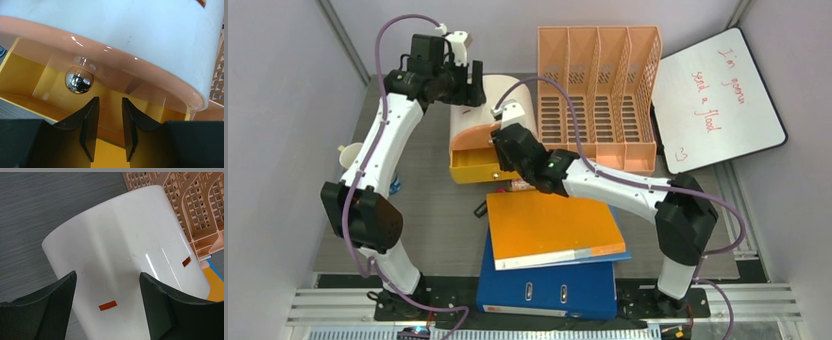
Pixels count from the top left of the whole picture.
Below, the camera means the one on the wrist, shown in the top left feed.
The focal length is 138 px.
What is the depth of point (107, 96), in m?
0.220
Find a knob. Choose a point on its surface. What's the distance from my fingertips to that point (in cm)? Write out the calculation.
Where the fingertips would meet: at (109, 100), depth ≈ 14.9 cm
Knob: at (78, 80), depth ≈ 10.4 cm
Forward = object depth − fingertip depth = 10.4 − 14.9 = -4.5 cm
Right of the fingertips ≈ -2.3 cm
Down from the fingertips ≈ -2.0 cm
Straight-line distance = √(forward² + right² + down²) = √((-4.5)² + (-2.3)² + (-2.0)²) = 5.4 cm
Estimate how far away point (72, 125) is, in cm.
7.3
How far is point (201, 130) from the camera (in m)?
0.034
